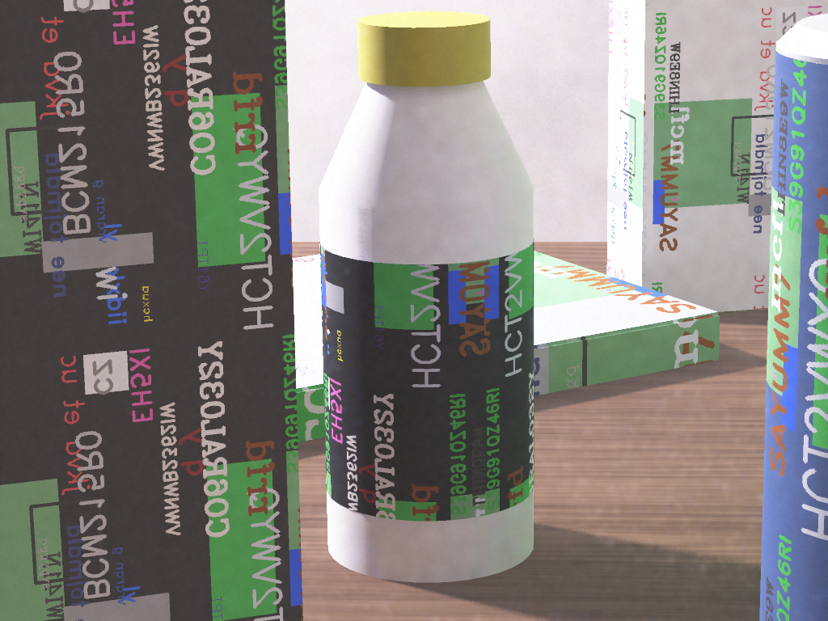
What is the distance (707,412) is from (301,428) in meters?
0.117

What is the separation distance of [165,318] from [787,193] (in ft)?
0.418

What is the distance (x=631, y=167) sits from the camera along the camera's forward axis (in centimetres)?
71.5

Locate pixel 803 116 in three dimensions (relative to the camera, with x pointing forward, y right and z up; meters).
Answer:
(0.394, 0.071, 0.036)

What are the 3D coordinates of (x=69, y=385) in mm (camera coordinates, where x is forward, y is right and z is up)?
(338, -54, -12)

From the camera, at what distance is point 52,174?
1.081ft

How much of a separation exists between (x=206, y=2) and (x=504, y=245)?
0.534 feet

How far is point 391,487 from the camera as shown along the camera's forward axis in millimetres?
490

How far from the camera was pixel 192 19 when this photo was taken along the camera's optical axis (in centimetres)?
33.1

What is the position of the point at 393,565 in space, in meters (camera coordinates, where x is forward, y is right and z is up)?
(0.494, -0.005, -0.059)

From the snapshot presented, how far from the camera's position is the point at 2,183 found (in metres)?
0.327

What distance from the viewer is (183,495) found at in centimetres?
34.9

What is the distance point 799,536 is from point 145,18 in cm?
16.7

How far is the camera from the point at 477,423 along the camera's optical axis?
19.16 inches

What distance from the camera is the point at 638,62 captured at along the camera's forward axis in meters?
0.700

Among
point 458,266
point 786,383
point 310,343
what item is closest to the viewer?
point 786,383

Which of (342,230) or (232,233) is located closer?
(232,233)

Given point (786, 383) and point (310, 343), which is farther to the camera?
point (310, 343)

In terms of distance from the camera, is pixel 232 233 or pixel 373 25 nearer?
pixel 232 233

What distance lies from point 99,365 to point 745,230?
412 mm

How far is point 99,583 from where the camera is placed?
34.8 cm

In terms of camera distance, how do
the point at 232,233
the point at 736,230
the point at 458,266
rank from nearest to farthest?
the point at 232,233, the point at 458,266, the point at 736,230
